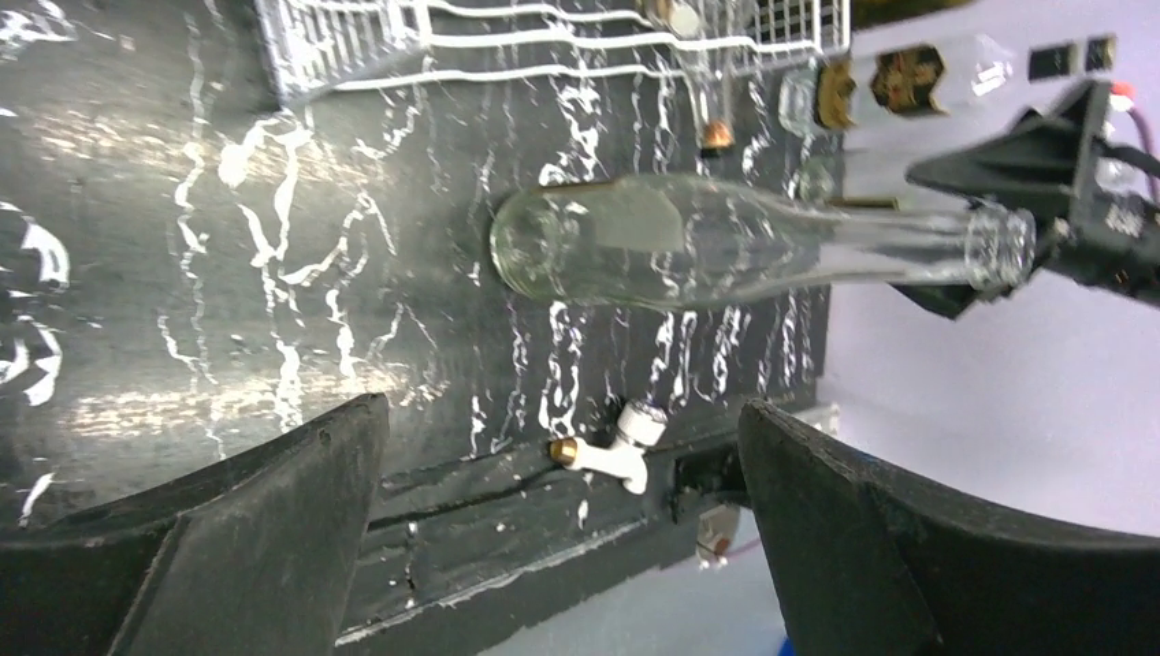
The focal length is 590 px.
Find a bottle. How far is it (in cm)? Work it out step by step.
Pixel: (662, 242)
Edges: (761, 190), (761, 298)
Size in the image = 298 − 190 = 108 px
Real size ≈ 5.3 cm
Distance = focal length × real size / size in the image = 590 × 5.3 / 108 = 29.0 cm
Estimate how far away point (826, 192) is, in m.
0.72
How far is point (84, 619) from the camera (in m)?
0.06
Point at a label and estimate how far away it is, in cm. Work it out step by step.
Pixel: (907, 74)
Edges: (908, 48), (908, 116)
Size in the image = 116 − 48 = 68 px
Real size ≈ 6.6 cm
Distance = focal length × real size / size in the image = 590 × 6.6 / 68 = 57.3 cm
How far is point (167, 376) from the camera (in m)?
0.29
